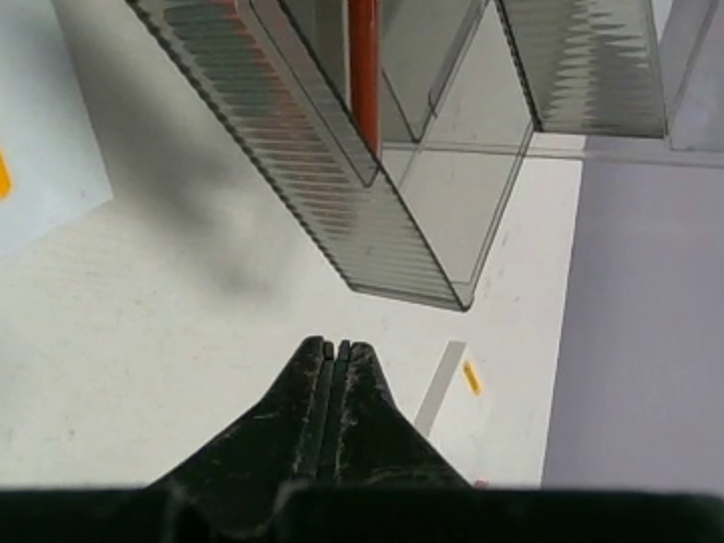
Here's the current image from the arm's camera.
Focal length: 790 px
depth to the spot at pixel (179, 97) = 296 mm
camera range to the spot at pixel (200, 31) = 199 mm
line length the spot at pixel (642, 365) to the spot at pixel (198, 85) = 624 mm
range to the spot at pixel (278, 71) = 200 mm
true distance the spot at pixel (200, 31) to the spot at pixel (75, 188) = 80 mm
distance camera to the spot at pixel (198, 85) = 224 mm
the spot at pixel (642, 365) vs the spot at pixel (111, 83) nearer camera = The spot at pixel (111, 83)
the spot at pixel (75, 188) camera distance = 251 mm
